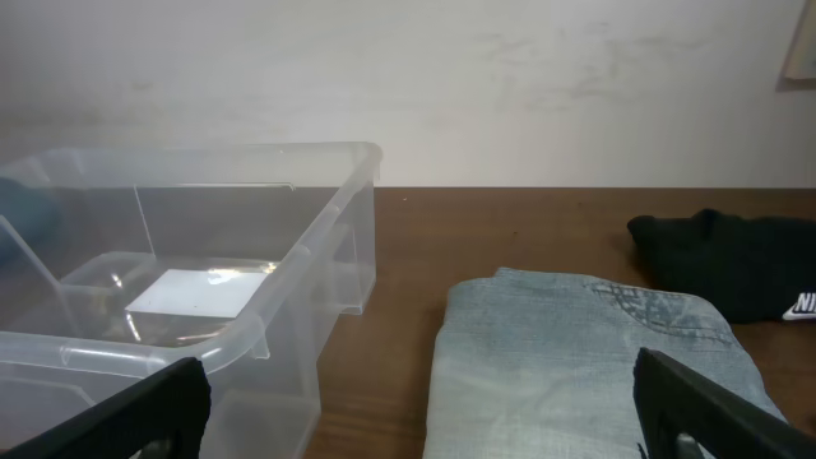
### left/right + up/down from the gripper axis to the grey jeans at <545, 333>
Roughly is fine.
Go 0.09 m right and 0.11 m down.

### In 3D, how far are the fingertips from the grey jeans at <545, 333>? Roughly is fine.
Around 0.20 m, I'd say.

